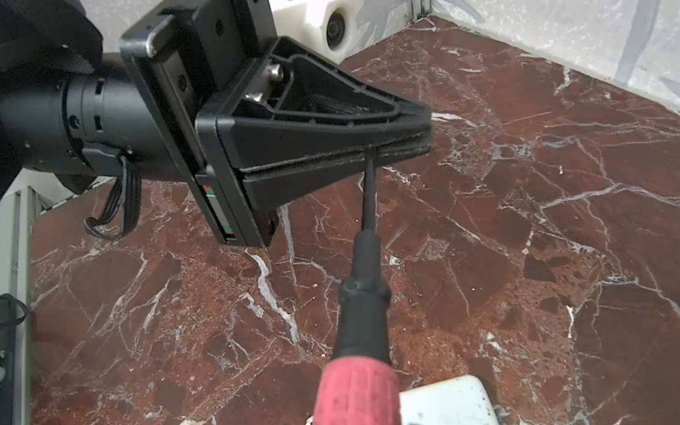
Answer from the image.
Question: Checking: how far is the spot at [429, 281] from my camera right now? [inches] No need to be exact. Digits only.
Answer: 15

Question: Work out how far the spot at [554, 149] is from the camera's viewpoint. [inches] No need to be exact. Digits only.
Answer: 17

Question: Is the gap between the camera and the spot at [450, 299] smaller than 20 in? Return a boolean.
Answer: True

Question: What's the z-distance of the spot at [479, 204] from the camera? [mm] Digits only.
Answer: 416

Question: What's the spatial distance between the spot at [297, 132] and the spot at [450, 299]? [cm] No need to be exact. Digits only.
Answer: 25

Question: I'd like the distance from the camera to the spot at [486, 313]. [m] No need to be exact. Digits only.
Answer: 0.34

